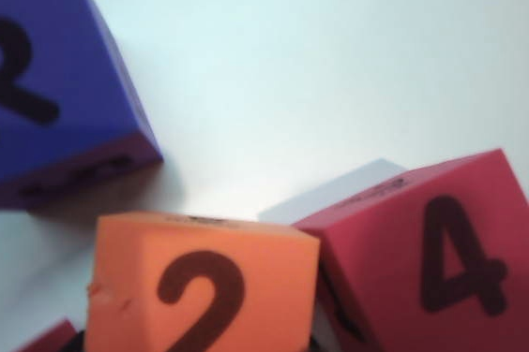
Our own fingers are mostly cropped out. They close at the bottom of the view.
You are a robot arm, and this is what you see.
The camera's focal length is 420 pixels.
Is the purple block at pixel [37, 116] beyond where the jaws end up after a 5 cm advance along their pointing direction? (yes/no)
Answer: No
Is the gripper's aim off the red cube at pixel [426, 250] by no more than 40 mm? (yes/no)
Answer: No
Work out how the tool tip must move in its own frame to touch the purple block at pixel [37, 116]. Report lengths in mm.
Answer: 37 mm to the left, 44 mm up, 28 mm forward
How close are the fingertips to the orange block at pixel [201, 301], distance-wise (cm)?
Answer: 1.2 cm
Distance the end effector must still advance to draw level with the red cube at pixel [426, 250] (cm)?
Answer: 1.7 cm
